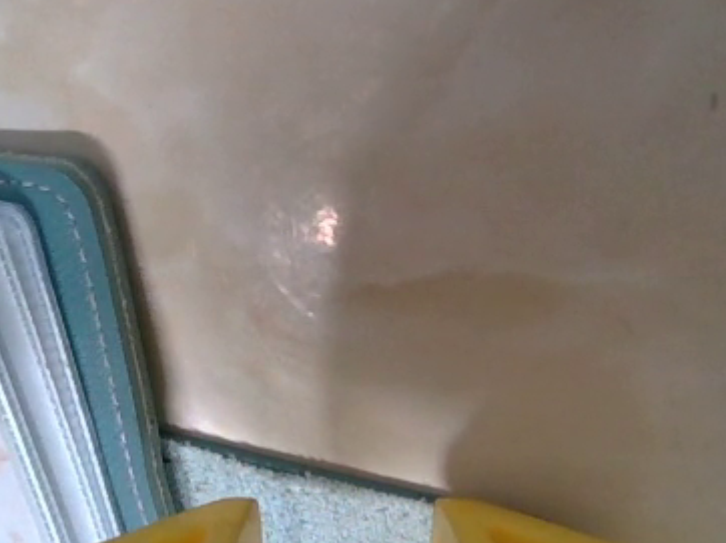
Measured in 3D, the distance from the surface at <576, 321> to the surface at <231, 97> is 0.041 m.
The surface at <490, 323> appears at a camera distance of 0.080 m.
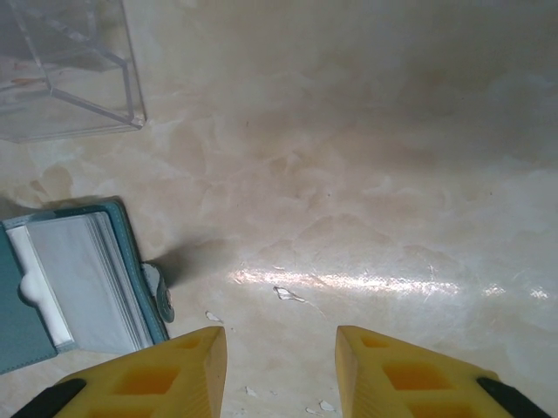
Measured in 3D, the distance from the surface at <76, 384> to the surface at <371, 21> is 0.141 m.
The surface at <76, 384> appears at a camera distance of 0.062 m.
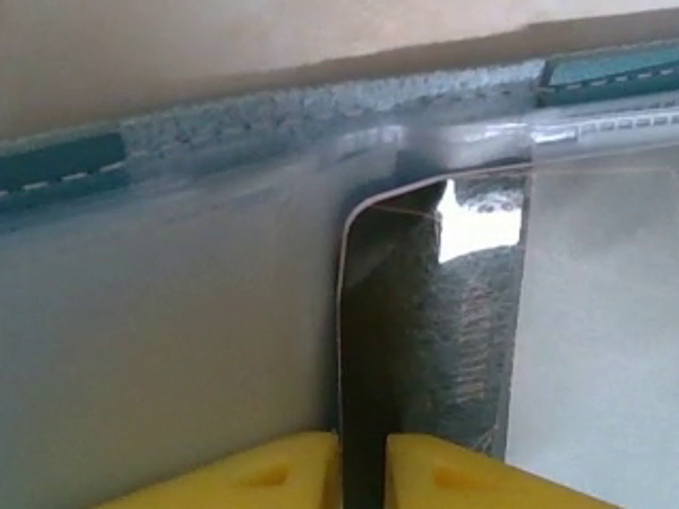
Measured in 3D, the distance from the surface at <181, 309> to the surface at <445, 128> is 0.031 m.
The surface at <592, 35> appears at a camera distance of 0.088 m.
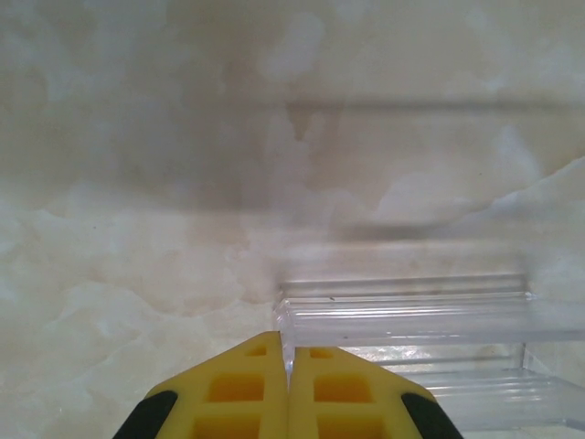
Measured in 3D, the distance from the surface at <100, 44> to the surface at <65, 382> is 0.128 m.
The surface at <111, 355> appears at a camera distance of 0.141 m.
